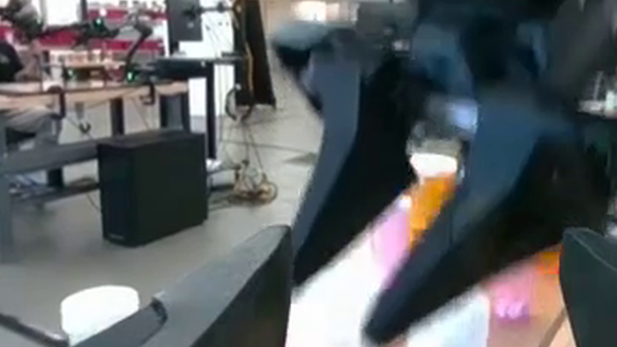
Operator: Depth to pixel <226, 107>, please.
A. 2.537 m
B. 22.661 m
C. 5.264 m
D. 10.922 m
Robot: C
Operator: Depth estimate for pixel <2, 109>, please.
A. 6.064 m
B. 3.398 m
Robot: B
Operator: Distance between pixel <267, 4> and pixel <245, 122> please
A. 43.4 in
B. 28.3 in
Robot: A
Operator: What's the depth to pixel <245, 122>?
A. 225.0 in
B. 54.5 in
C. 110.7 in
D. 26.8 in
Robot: A
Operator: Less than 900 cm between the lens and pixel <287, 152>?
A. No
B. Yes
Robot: B
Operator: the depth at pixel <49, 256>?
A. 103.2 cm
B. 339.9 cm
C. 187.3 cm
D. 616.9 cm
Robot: B
